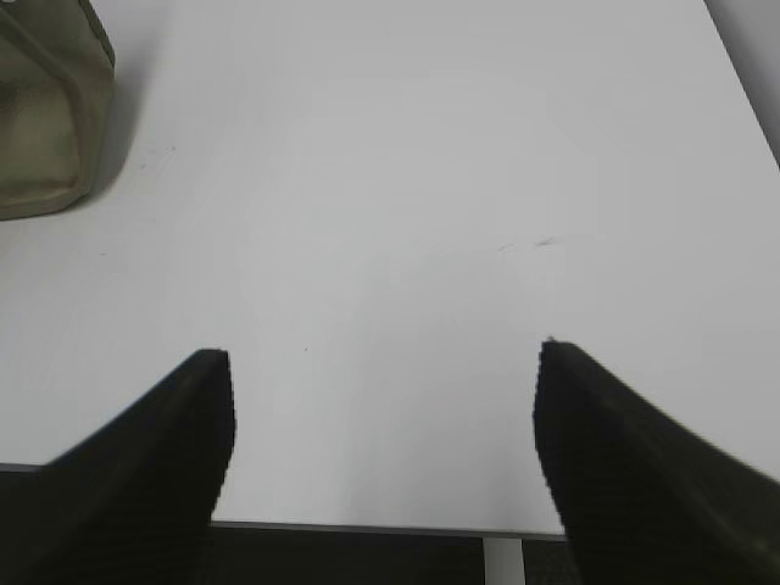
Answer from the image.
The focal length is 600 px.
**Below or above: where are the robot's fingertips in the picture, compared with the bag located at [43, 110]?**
The robot's fingertips appear below the bag located at [43, 110] in the picture.

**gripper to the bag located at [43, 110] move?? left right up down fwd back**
The arm brings its fingertips to the bag located at [43, 110] by translating the gripper 202 mm to the left, 11 mm up and 277 mm forward.

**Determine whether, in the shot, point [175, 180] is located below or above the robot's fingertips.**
In the shot, point [175, 180] is above the robot's fingertips.

